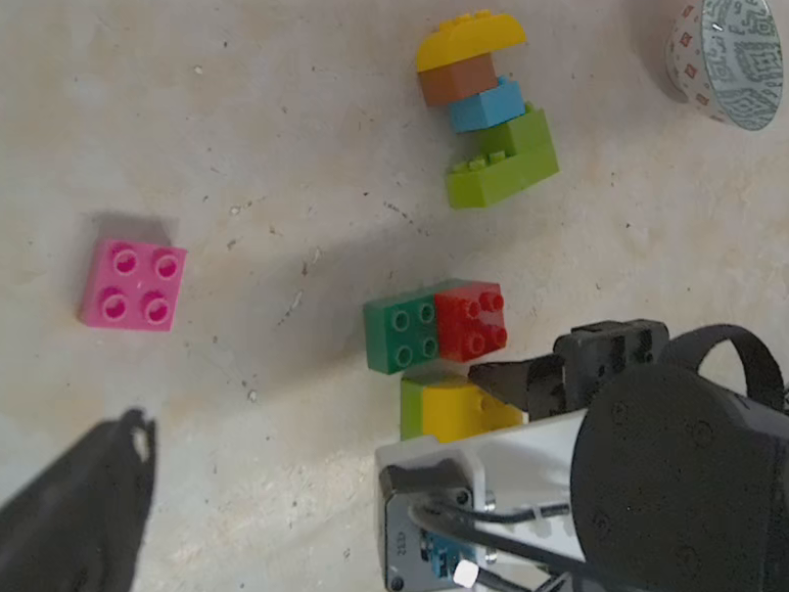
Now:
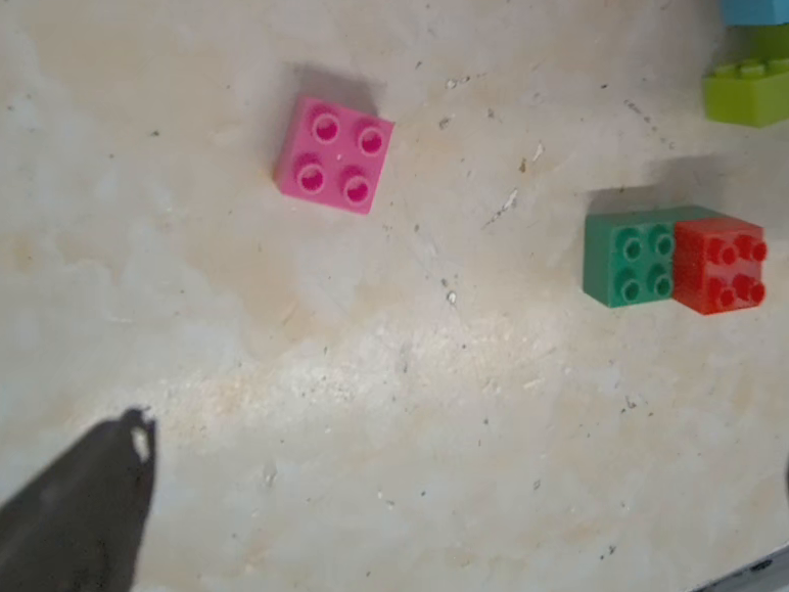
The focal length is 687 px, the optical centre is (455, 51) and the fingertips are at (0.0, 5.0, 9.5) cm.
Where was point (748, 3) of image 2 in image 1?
[466, 114]
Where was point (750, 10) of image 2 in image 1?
[469, 119]
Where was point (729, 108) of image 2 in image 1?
[464, 196]
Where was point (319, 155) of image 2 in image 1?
[120, 286]
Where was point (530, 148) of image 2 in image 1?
[309, 254]
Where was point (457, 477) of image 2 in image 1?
[272, 563]
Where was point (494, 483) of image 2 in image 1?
[307, 560]
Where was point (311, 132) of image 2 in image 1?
[112, 267]
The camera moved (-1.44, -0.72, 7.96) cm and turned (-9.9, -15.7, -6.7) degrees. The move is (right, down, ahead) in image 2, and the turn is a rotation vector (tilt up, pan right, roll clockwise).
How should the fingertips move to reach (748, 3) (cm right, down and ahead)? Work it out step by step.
Match in image 1: (466, 114)
Lens distortion: small
Corrected for the turn = (466, 114) rotated by (9.9, 15.7, 6.7) degrees = (659, 7)
Shift in x = 659 − 748 = -89 px
Pixels from centre = 659 − 455 = 204 px
Depth = (focal length × move right − pixels from centre × move ahead) ÷ shift = (687 × (-1.44) − 204 × 7.96) ÷ (-89) = (-989.28 − 1623.84) ÷ (-89) = -2613.12 ÷ (-89) = 29.4 cm
Right of the camera = (x − centre x) × depth ÷ focal length = (748 − 455) × 29.4 ÷ 687 = 12.5 cm
Down from the camera = (y − centre y) × depth ÷ focal length = (3 − 51) × 29.4 ÷ 687 = -2.1 cm
Offset = (right, down, depth) − fingertips = (12.5, -2.1, 29.4) − (0.0, 5.0, 9.5) = (12.5, -7.1, 19.9) cm
Between the fingers? no
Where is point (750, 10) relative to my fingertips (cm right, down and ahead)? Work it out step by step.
Match in image 1: (469, 119)
Lens distortion: small
Corrected for the turn = (469, 119) rotated by (9.9, 15.7, 6.7) degrees = (662, 12)
Shift in x = 662 − 750 = -88 px
Pixels from centre = 662 − 455 = 207 px
Depth = (focal length × move right − pixels from centre × move ahead) ÷ shift = (687 × (-1.44) − 207 × 7.96) ÷ (-88) = (-989.28 − 1647.72) ÷ (-88) = -2637 ÷ (-88) = 30.0 cm
Right of the camera = (x − centre x) × depth ÷ focal length = (750 − 455) × 30.0 ÷ 687 = 12.9 cm
Down from the camera = (y − centre y) × depth ÷ focal length = (10 − 51) × 30.0 ÷ 687 = -1.8 cm
Offset = (right, down, depth) − fingertips = (12.9, -1.8, 30.0) − (0.0, 5.0, 9.5) = (12.9, -6.8, 20.5) cm
Between the fingers? no
